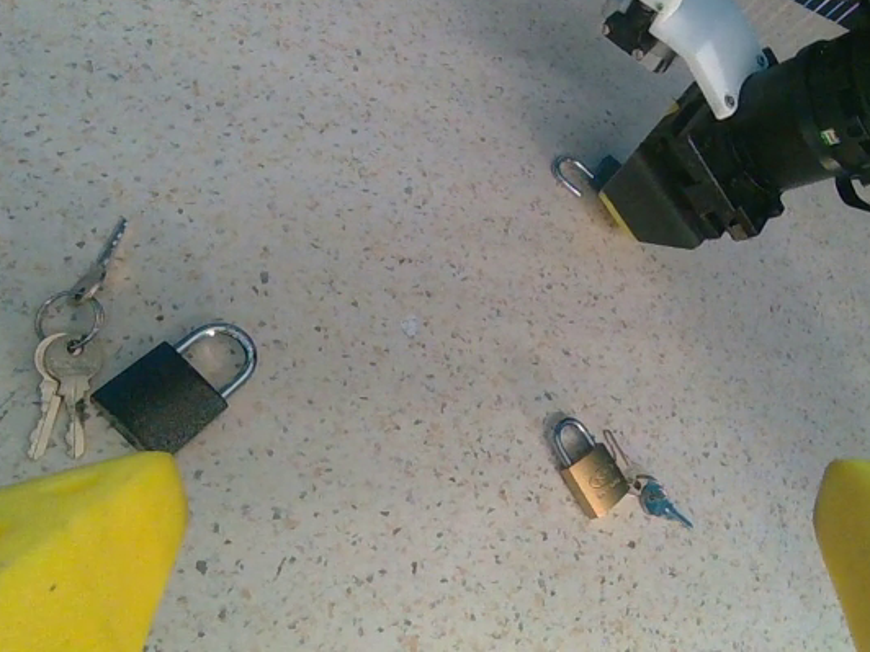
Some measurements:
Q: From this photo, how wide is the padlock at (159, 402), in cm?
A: about 3.1 centimetres
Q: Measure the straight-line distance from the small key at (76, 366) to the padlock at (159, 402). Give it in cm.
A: about 3.2 centimetres
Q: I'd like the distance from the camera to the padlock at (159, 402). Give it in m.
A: about 0.206 metres
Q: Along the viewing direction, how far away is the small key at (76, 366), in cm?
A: about 20.9 centimetres
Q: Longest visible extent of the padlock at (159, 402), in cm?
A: about 5.2 centimetres
